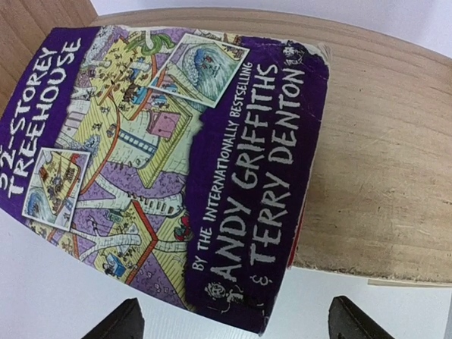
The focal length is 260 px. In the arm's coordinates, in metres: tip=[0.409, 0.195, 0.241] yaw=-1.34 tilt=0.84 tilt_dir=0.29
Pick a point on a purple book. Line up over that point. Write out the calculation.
Purple book: at (157, 145)
Spot straight below the gripper: (235, 315)
Error right in the image ≈ -0.032 m
Error up in the image ≈ 0.069 m
Image right, in the arm's axes = (cos(yaw), sin(yaw)) = (cos(-1.34), sin(-1.34)) = (0.229, -0.973)
Image up, in the arm's axes = (-sin(yaw), cos(yaw)) = (0.973, 0.229)
Move = error right · image right + error up · image up = -0.032 · (0.229, -0.973) + 0.069 · (0.973, 0.229) = (0.060, 0.047) m
Goal = tip + move = (0.409, 0.195) + (0.060, 0.047) = (0.469, 0.242) m
Distance to move = √(0.060² + 0.047²) = 0.076 m
Lined up before the move (within 0.02 m)? 0.076 ≥ 0.02, so no
